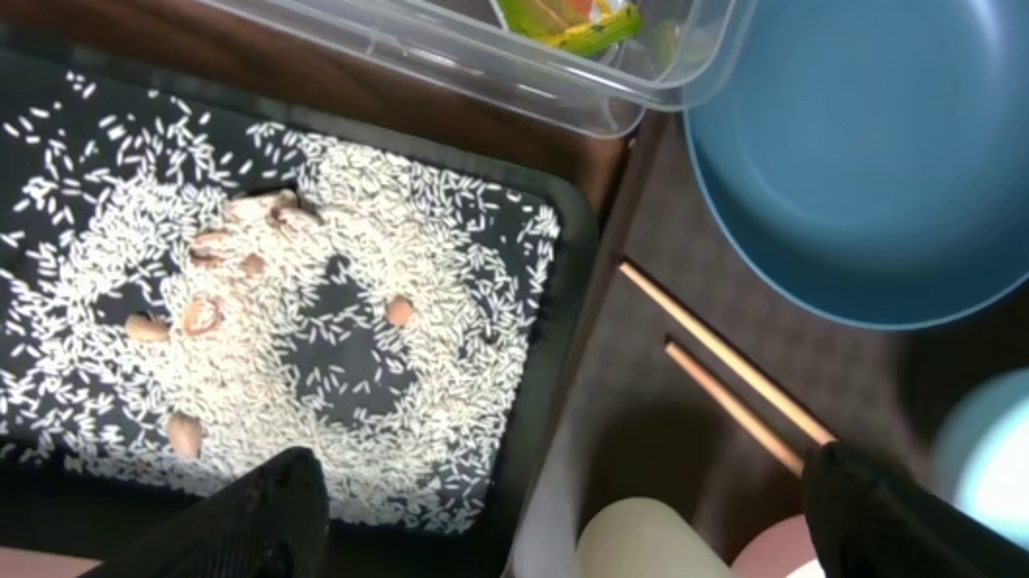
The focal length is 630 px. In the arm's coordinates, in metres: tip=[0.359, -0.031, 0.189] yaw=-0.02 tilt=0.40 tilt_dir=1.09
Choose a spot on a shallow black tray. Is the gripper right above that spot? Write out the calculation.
Shallow black tray: pixel (45, 509)
Where the gripper would land: (478, 285)
Offset right in the image ≈ -0.177 m
Offset up in the image ≈ -0.090 m
Image right, in the arm's axes = (cos(yaw), sin(yaw)) = (cos(-0.02), sin(-0.02)) = (1.000, -0.020)
Image up, in the arm's axes = (-sin(yaw), cos(yaw)) = (0.020, 1.000)
Move = offset right × image right + offset up × image up = -0.177 × (1.000, -0.020) + (-0.090) × (0.020, 1.000) = (-0.179, -0.086) m
Target = tip + move = (0.359, -0.031) + (-0.179, -0.086) = (0.180, -0.117) m
Length of the move = √((-0.179)² + (-0.086)²) = 0.199 m
Lined up (within 0.02 m)? 0.199 ≥ 0.02, so no
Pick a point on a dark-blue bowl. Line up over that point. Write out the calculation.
Dark-blue bowl: pixel (902, 134)
Where the gripper would land: (478, 285)
Offset right in the image ≈ 0.209 m
Offset up in the image ≈ 0.073 m
Image right, in the arm's axes = (cos(yaw), sin(yaw)) = (cos(-0.02), sin(-0.02)) = (1.000, -0.020)
Image up, in the arm's axes = (-sin(yaw), cos(yaw)) = (0.020, 1.000)
Move = offset right × image right + offset up × image up = 0.209 × (1.000, -0.020) + 0.073 × (0.020, 1.000) = (0.210, 0.069) m
Target = tip + move = (0.359, -0.031) + (0.210, 0.069) = (0.569, 0.038) m
Length of the move = √(0.210² + 0.069²) = 0.221 m
Already lined up (within 0.02 m)? 0.221 ≥ 0.02, so no
